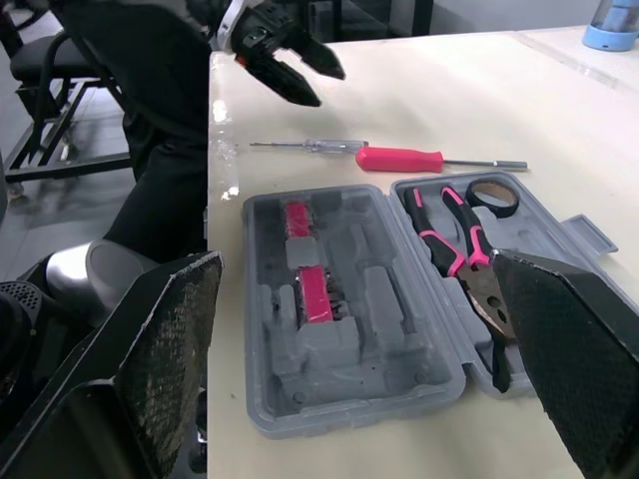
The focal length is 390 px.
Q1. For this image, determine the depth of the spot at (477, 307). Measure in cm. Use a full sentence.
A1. In camera coordinates, the spot at (477, 307) has a depth of 24.9 cm.

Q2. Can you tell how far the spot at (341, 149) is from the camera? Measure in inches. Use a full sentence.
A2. From the lens, the spot at (341, 149) is about 16.3 in away.

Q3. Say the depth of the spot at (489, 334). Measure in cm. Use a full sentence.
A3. From the viewpoint of this photo, the spot at (489, 334) is 23.2 cm away.

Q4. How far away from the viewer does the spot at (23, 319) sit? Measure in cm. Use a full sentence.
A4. The distance between the lens and the spot at (23, 319) is 31.5 cm.

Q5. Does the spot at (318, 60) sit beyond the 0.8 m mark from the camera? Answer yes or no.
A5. No

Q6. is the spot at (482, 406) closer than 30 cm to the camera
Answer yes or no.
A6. Yes

